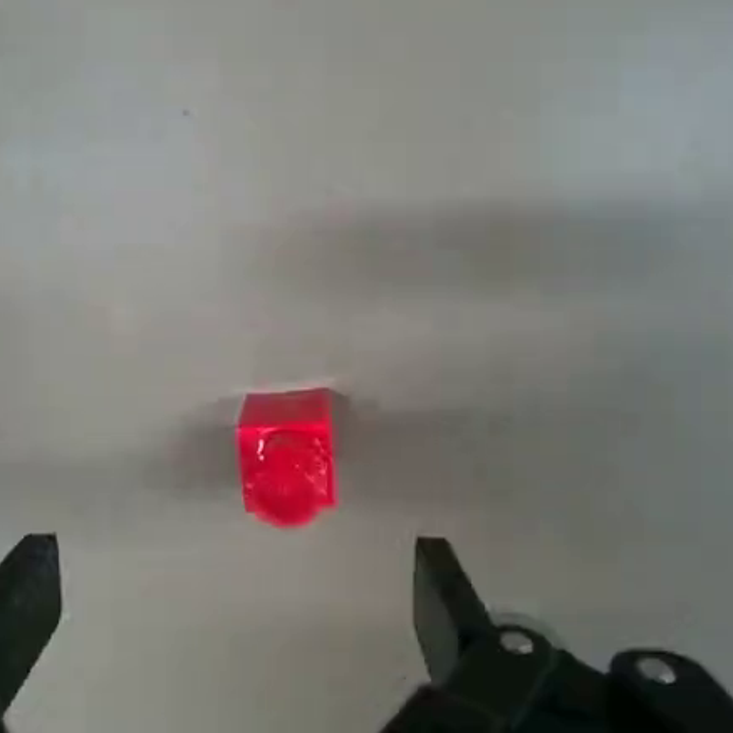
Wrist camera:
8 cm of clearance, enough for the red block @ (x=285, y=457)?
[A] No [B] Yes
B
